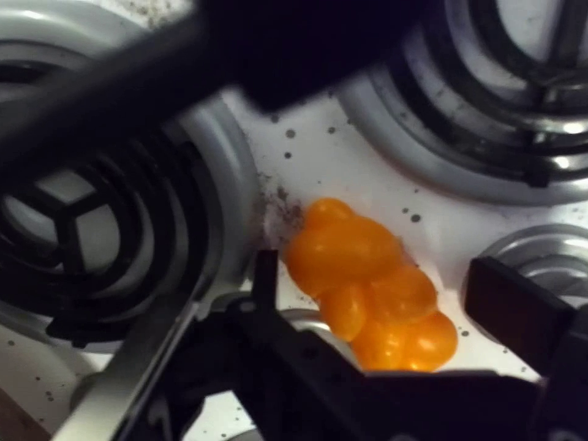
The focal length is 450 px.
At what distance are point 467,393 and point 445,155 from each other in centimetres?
6.9

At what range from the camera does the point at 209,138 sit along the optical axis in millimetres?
139

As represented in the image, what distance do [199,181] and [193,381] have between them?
62 mm

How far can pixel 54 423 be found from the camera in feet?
0.75

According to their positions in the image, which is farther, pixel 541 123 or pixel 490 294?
pixel 490 294

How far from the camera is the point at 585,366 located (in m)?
0.09

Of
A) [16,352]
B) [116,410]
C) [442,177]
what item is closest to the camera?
[116,410]

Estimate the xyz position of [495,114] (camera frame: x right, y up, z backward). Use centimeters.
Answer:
(5.4, 2.9, -12.0)

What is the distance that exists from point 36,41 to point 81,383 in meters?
0.15

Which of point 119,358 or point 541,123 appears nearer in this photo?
point 119,358

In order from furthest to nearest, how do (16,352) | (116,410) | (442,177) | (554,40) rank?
(16,352) > (442,177) > (554,40) > (116,410)

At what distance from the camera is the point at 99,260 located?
164mm

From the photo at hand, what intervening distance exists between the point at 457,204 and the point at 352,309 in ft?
0.17

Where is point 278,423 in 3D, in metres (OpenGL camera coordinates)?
(-0.003, -0.045, -0.100)

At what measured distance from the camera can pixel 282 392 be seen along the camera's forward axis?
0.10m

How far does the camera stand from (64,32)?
12.9 centimetres

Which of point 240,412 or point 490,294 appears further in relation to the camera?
point 240,412

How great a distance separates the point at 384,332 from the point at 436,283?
0.04 m

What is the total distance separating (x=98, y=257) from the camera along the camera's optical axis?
0.538 feet

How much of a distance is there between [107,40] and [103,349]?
115 millimetres

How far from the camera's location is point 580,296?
6.00 inches

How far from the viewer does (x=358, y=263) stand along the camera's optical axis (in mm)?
141

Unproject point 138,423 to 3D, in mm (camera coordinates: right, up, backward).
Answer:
(-28, -36, -80)
